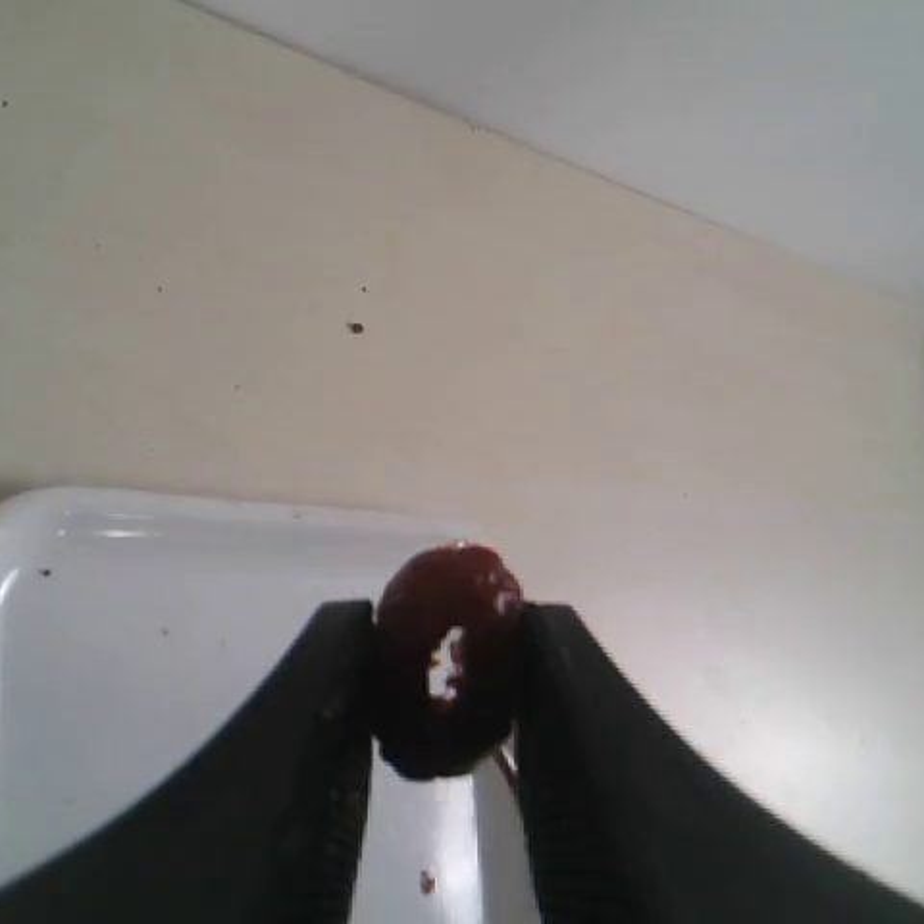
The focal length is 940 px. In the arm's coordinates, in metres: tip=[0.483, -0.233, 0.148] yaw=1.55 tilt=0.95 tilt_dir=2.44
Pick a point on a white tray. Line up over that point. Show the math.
White tray: at (131, 615)
Where the gripper would land: (12, 703)
Gap right in the picture ≈ 0.028 m
Gap up in the picture ≈ 0.024 m
Picture right, in the arm's axes = (cos(yaw), sin(yaw)) = (cos(1.55), sin(1.55)) = (0.021, 1.000)
Picture up, in the arm's axes = (-sin(yaw), cos(yaw)) = (-1.000, 0.021)
Move = gap right × picture right + gap up × picture up = 0.028 × (0.021, 1.000) + 0.024 × (-1.000, 0.021) = (-0.023, 0.029) m
New position = tip + move = (0.483, -0.233) + (-0.023, 0.029) = (0.460, -0.204) m
Distance to move = √((-0.023)² + 0.029²) = 0.037 m
Already lined up (within 0.02 m)? 0.037 ≥ 0.02, so no
